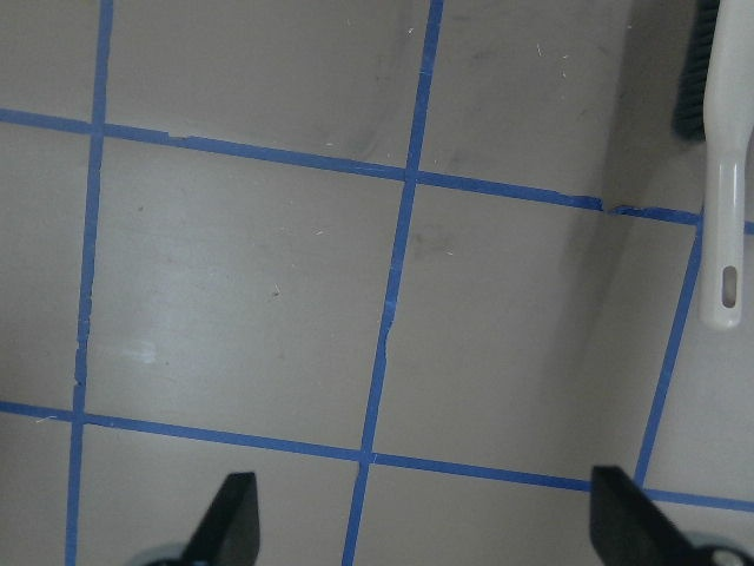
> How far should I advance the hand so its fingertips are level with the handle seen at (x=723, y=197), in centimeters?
Looks like 21.6 cm.
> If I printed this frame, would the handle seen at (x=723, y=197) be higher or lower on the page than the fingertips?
In the frame, the handle seen at (x=723, y=197) appears higher than the fingertips.
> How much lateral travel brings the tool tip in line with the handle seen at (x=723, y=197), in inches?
That's 8.5 in right.
